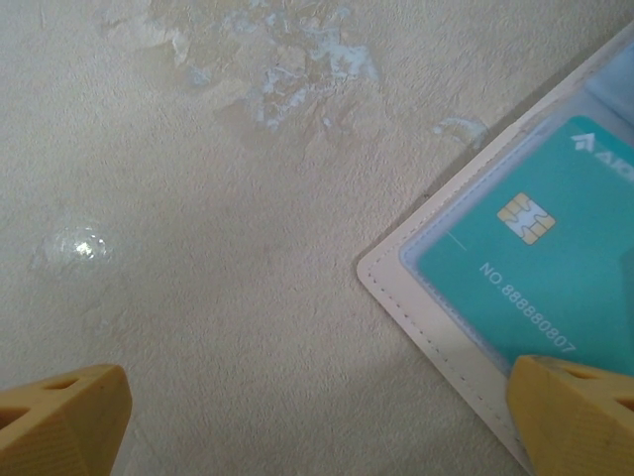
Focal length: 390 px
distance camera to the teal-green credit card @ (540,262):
9.5 cm.
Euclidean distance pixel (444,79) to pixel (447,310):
6.9 cm.
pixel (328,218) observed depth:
11.5 cm.
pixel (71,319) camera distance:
12.5 cm.
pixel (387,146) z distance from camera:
11.6 cm.
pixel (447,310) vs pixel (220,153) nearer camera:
Pixel (447,310).
